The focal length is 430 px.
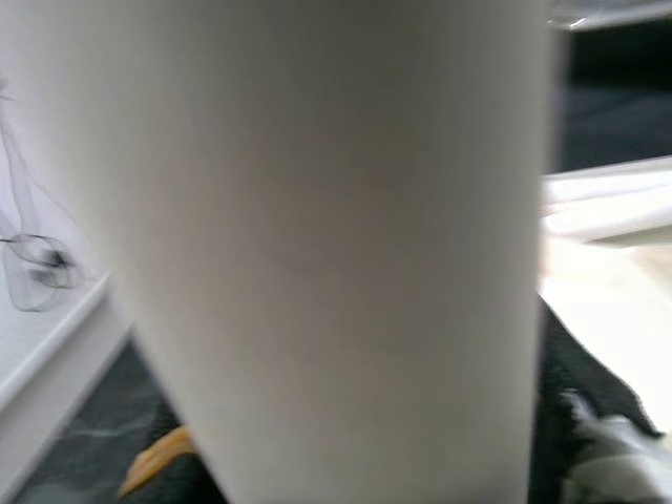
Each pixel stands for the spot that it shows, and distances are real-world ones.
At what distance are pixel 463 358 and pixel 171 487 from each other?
0.05 meters

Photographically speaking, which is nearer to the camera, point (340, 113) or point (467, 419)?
point (340, 113)

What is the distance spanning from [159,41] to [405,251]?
3.3 cm

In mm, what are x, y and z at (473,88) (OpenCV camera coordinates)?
(14, -17, 43)

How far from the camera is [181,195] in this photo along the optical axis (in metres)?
0.05

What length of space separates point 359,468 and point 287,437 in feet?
0.04

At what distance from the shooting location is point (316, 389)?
5.7 centimetres

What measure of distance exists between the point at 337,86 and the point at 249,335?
0.03 meters

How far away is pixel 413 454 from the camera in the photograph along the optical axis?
0.06 m

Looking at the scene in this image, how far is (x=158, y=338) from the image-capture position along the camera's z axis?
5.9 centimetres

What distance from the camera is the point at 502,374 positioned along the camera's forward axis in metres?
0.06

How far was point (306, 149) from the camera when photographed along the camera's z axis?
4.3 cm

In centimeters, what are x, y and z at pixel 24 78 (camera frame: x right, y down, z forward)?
(-3.3, -1.9, 4.5)

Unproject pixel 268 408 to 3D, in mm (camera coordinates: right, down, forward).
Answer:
(-10, 22, 60)

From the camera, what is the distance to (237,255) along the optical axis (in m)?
0.05

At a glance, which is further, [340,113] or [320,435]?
[320,435]

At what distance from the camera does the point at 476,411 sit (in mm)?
62

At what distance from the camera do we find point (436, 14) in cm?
3.9
